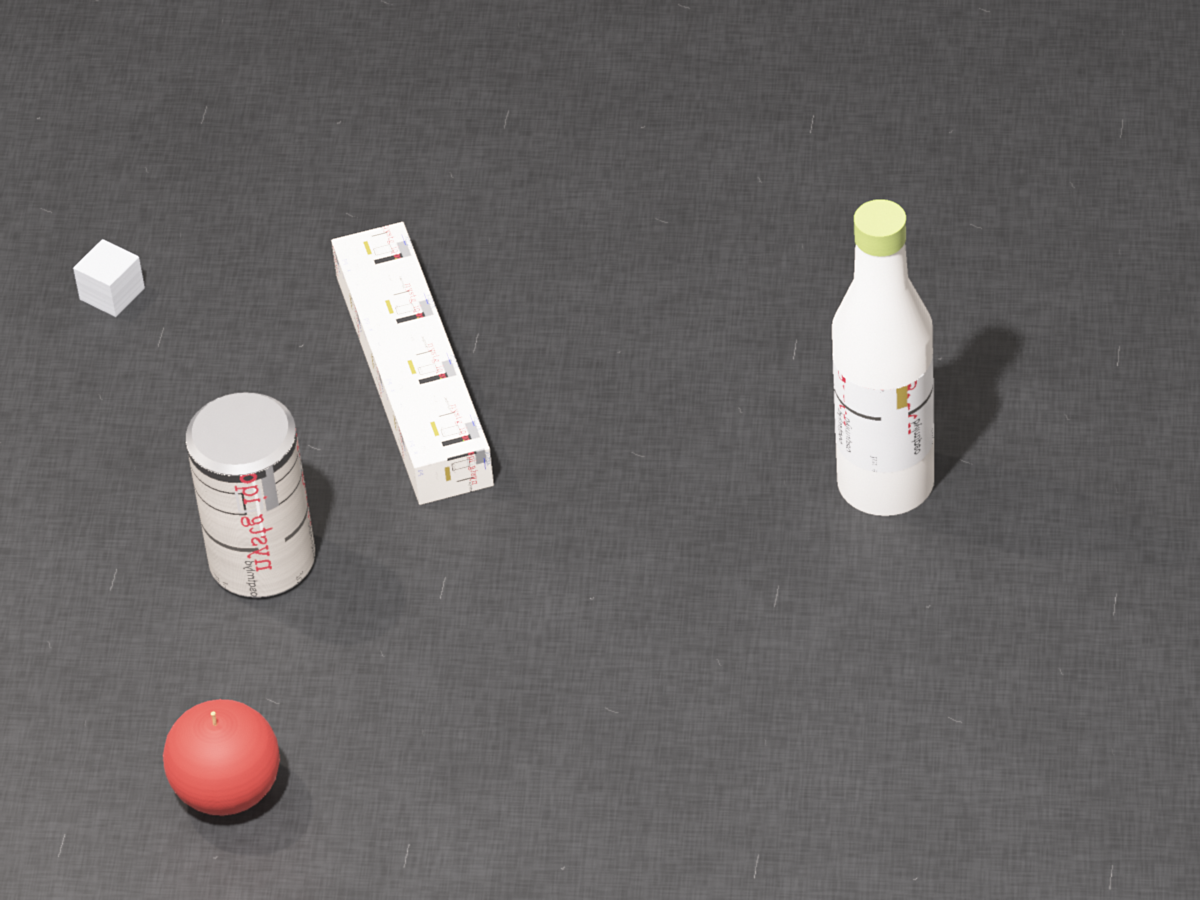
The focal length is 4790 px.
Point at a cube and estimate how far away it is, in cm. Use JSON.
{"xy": [109, 278], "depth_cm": 308.7}
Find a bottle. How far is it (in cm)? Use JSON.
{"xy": [883, 373], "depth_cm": 285.7}
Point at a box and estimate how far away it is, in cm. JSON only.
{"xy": [412, 364], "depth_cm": 301.2}
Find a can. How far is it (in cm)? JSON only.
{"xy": [251, 494], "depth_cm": 286.3}
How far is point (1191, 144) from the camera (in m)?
3.15
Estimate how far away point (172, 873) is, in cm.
280.2
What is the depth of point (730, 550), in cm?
294.2
